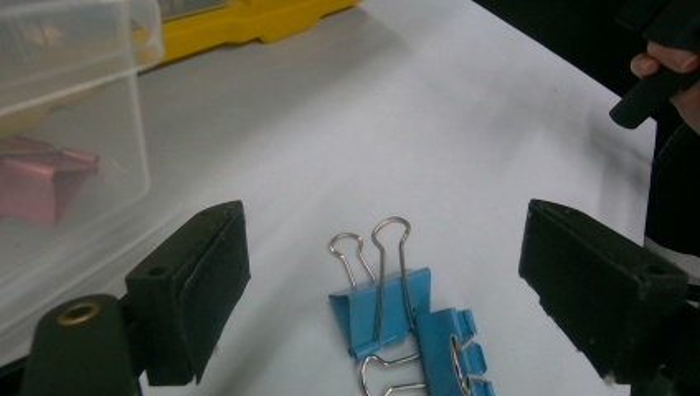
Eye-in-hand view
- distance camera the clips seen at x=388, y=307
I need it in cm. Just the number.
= 14.8
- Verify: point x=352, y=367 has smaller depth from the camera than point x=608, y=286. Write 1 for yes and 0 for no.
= 0
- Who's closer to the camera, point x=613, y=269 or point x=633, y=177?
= point x=613, y=269
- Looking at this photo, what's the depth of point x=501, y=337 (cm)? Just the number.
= 17.5
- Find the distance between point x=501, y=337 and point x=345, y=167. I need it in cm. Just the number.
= 11.9
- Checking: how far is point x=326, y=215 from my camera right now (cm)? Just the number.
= 18.1
